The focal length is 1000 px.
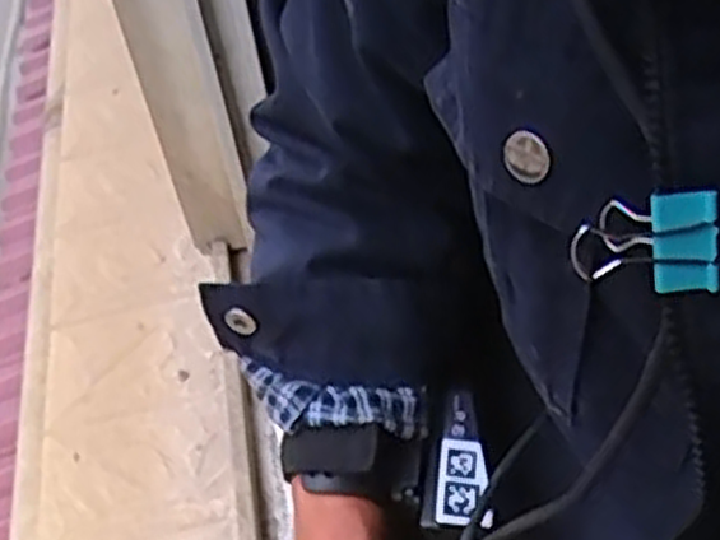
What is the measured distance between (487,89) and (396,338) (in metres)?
0.169

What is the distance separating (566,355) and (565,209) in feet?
0.259

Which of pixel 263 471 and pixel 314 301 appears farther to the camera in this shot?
pixel 263 471

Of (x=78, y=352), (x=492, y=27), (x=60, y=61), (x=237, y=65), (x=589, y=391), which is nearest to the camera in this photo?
(x=492, y=27)

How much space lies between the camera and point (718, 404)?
0.257 metres

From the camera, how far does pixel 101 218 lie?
0.830 meters

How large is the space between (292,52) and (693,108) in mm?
214

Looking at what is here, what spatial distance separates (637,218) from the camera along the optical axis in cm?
26.8

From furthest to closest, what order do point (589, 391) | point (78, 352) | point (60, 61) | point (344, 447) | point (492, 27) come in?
point (60, 61) → point (78, 352) → point (344, 447) → point (589, 391) → point (492, 27)

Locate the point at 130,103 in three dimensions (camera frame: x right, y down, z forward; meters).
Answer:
(-0.212, -0.154, 0.928)

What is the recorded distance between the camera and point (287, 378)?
426 millimetres

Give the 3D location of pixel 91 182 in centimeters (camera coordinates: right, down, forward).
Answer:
(-23.1, -7.5, 86.3)

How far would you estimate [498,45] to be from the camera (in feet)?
0.897

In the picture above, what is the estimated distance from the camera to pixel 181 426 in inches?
26.50

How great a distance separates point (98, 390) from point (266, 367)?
0.310 metres

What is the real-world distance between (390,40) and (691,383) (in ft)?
0.514

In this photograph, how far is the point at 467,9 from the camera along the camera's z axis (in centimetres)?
27.7

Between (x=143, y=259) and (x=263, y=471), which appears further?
(x=143, y=259)

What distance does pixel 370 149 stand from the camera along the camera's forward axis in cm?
40.9

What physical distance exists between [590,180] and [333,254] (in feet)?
0.576

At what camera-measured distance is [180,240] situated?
803mm

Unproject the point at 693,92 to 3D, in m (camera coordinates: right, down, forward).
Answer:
(0.079, -0.042, 0.235)

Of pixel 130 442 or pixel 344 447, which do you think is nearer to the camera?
pixel 344 447
